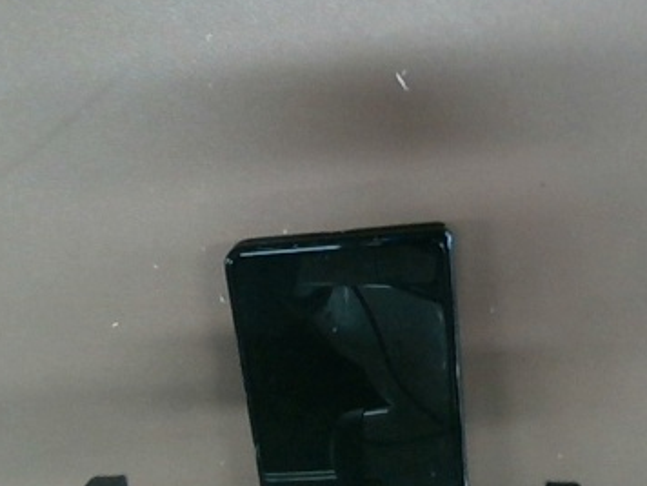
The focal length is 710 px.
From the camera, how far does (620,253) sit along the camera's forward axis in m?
0.220

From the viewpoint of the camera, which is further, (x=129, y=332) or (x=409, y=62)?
(x=129, y=332)

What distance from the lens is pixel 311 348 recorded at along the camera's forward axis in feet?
0.741

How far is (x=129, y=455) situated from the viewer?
25.7cm

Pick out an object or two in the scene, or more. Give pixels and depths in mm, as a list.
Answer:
- phone [353,430]: 234 mm

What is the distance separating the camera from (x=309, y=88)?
0.213 m

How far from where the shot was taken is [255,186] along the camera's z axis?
0.224 meters

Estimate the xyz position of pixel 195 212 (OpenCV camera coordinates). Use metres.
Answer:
(-0.040, -0.010, 0.228)

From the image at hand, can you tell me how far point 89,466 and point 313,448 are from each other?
8.4 cm

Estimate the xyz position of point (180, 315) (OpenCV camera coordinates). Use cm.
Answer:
(-4.7, 2.4, 23.9)

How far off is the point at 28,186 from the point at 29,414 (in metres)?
0.082

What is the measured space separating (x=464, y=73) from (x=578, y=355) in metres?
0.103

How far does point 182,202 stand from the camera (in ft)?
0.745

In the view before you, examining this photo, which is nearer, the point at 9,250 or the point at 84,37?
the point at 84,37

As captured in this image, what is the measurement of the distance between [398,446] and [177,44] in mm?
146

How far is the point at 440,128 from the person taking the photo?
213 millimetres

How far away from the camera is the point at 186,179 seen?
22.5cm
